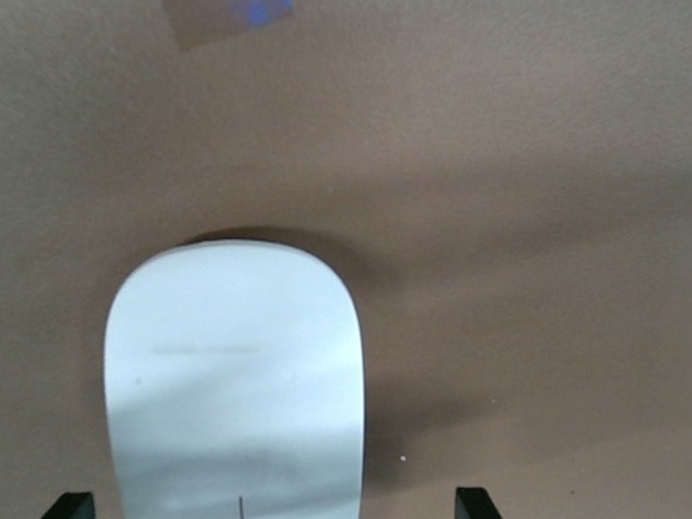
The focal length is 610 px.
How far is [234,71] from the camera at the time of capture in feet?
0.41

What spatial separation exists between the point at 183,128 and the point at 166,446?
0.07 m

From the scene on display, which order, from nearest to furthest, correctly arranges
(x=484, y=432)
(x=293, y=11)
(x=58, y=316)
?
(x=293, y=11) → (x=58, y=316) → (x=484, y=432)

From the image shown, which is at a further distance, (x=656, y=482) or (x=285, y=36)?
(x=656, y=482)

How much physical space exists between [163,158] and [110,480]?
95 millimetres

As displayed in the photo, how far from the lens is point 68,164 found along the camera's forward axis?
0.13 m

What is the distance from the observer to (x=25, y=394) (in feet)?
0.50

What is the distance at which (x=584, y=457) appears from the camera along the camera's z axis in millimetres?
180

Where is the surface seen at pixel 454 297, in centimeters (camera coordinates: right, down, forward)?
(2.7, 1.0, 15.3)

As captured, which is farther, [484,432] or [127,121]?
[484,432]

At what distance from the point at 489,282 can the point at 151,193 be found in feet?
0.27

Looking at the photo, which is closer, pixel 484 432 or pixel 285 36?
pixel 285 36

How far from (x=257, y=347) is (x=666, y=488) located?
139 mm

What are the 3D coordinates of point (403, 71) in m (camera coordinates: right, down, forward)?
(0.012, -0.040, 0.129)

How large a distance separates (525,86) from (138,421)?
0.11 meters

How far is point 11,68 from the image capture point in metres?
0.12

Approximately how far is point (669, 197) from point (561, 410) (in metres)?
0.06

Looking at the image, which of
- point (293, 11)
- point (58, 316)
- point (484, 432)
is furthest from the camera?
point (484, 432)

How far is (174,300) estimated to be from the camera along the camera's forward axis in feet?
0.43

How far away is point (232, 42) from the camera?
0.405 ft

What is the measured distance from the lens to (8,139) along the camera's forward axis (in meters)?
0.13

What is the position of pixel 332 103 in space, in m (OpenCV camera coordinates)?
(-0.003, -0.033, 0.131)

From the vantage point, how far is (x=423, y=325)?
15.5 centimetres
